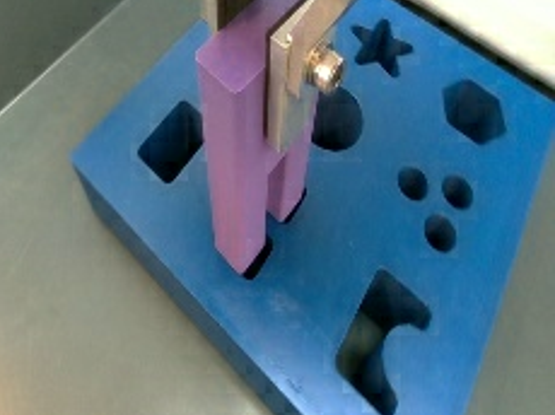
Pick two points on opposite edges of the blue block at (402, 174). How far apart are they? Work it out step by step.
Physical size ~ 24.0 cm
Opposite edges: (219, 346), (510, 75)
Size in pixels = sqrt((510 - 219)**2 + (346 - 75)**2) = 398 px
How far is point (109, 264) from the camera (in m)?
0.249
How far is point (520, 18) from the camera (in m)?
0.059
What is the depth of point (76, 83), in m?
0.313
